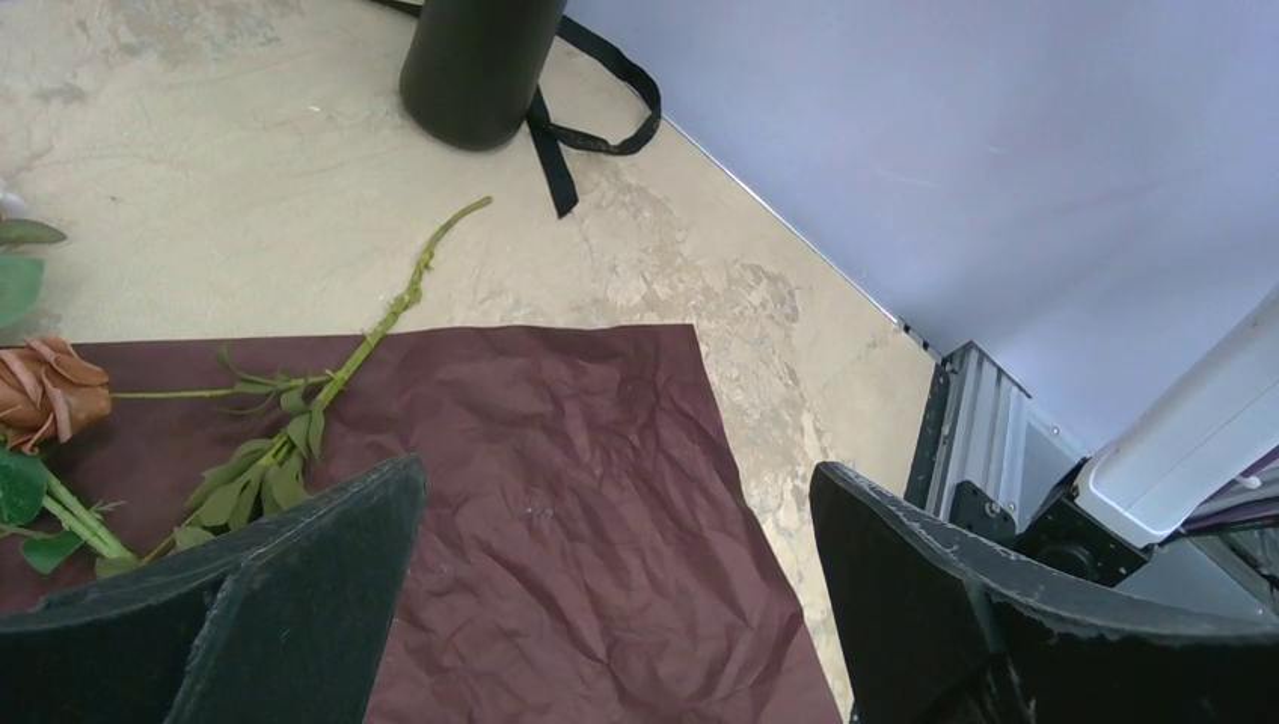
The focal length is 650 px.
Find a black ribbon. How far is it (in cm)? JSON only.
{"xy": [548, 134], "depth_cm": 56.9}
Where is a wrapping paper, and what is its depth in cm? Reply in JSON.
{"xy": [601, 604], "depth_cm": 39.3}
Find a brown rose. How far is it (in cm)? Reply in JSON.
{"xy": [55, 395], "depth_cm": 25.7}
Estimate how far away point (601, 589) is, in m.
0.397
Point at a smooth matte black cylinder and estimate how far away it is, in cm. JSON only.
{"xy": [481, 38], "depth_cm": 43.9}
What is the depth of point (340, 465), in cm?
35.8
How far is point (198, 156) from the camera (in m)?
0.405
